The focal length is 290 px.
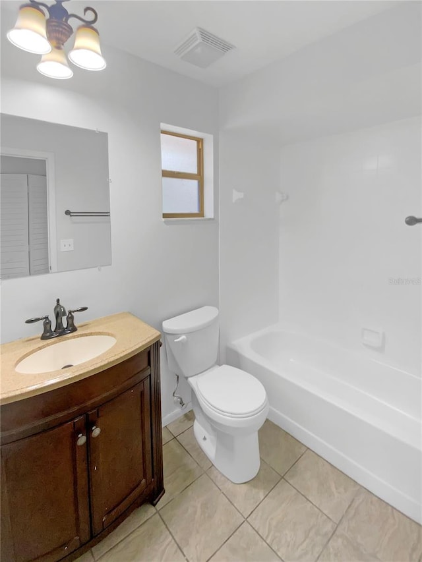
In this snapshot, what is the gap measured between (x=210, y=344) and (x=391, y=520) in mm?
1290

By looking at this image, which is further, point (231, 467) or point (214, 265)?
point (214, 265)

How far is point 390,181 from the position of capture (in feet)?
6.61

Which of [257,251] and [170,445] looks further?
[257,251]

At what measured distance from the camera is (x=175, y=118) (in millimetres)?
1863

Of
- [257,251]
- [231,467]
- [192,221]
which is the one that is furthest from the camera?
[257,251]

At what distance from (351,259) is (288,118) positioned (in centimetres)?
115

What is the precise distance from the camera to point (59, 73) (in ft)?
4.21

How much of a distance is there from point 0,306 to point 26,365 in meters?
0.31

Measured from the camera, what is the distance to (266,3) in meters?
1.27

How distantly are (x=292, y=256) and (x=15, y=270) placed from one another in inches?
84.6

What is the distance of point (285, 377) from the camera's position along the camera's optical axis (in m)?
1.98

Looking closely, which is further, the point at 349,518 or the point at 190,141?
the point at 190,141

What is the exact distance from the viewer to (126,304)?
1780 millimetres

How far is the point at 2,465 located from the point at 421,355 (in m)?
2.37

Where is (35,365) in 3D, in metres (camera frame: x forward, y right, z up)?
(1.30, -0.79, -0.38)

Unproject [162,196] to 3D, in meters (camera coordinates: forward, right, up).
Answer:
(1.93, -0.32, 0.56)

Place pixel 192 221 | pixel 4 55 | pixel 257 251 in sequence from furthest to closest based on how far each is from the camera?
pixel 257 251 → pixel 192 221 → pixel 4 55

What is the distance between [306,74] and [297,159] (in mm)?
968

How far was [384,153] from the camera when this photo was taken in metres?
2.02

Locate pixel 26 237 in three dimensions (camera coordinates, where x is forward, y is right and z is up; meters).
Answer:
(1.39, -0.88, 0.21)

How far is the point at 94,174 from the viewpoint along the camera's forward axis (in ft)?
5.16

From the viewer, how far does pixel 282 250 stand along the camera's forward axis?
2768 mm
